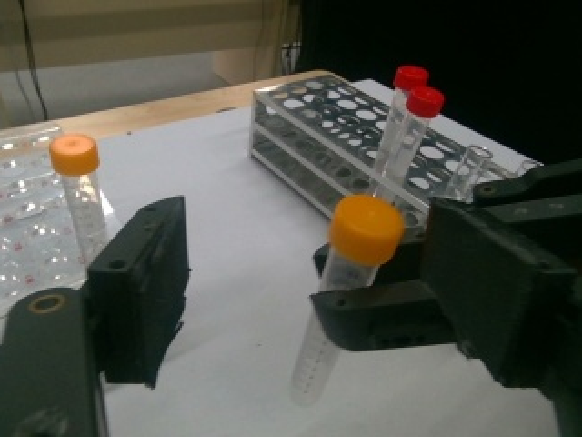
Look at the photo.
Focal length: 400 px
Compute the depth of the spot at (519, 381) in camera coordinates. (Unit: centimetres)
Maybe 7.6 centimetres.
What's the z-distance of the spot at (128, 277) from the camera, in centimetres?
The camera is 7.0 centimetres from the spot at (128, 277).
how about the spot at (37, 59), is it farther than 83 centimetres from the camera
Yep.
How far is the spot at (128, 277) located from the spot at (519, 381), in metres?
Around 0.075 metres.
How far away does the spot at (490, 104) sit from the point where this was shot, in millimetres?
About 1067 millimetres.
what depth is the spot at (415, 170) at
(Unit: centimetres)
29.7 centimetres or so.
